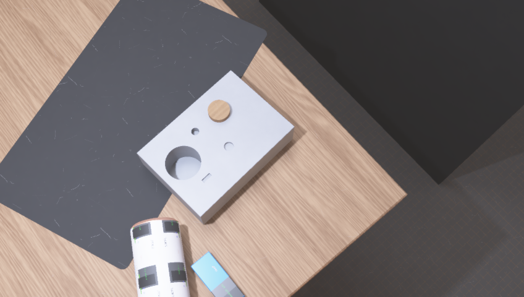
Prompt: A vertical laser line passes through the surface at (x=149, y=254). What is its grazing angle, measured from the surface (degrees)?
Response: 78

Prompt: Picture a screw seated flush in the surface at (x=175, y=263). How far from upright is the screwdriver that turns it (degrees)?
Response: 44

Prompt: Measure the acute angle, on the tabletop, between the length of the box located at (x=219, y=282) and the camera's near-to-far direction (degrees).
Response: 42

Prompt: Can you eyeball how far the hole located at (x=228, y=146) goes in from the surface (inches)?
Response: 0.2

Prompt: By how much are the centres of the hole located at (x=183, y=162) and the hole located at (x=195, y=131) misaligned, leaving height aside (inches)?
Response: 2.0

